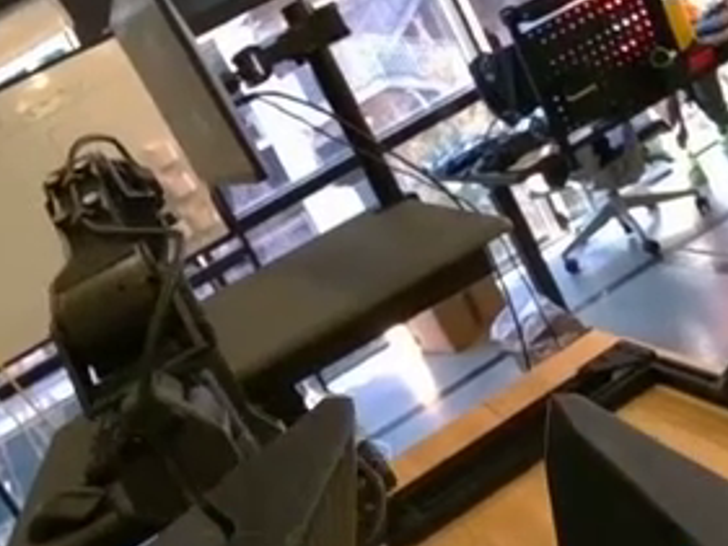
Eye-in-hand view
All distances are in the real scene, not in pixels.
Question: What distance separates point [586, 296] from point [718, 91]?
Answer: 1.06 meters

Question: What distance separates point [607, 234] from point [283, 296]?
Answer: 2.86 meters

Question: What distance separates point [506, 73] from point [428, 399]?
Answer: 1.23 meters

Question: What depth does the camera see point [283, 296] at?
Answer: 1.30 meters

